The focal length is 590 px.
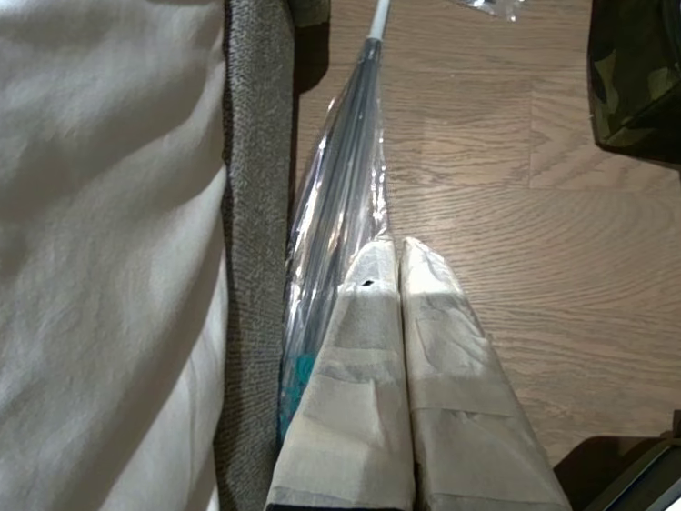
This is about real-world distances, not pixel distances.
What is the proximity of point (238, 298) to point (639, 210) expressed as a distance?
491mm

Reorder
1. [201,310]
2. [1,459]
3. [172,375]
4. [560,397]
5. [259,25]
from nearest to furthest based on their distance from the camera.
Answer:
1. [1,459]
2. [172,375]
3. [201,310]
4. [259,25]
5. [560,397]

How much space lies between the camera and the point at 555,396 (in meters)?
0.631

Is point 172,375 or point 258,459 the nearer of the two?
point 172,375

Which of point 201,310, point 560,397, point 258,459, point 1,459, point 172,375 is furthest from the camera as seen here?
point 560,397

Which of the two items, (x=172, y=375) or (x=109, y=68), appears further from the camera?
(x=172, y=375)

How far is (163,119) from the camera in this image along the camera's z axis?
0.243 meters

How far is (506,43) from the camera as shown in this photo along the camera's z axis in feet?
2.233

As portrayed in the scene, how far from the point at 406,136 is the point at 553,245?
0.665ft

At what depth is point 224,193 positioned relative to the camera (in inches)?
13.08

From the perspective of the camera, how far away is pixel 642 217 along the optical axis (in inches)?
25.53

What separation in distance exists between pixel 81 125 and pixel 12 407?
8.9cm

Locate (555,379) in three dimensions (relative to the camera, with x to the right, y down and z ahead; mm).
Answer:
(234, 136, 633)

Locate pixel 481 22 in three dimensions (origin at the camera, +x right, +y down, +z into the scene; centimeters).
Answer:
(16.0, -26.5, 68.5)

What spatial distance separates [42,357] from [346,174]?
1.658ft

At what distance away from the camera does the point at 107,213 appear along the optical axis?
20.5 cm

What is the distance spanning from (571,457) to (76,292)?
59.0cm

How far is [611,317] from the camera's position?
637mm

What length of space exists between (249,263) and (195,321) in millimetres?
113

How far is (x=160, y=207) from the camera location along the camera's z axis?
24.4 cm

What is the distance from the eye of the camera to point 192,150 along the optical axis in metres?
0.273

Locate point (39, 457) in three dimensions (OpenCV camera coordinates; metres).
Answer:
(-0.085, 0.057, 0.162)

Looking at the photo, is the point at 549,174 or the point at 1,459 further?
the point at 549,174
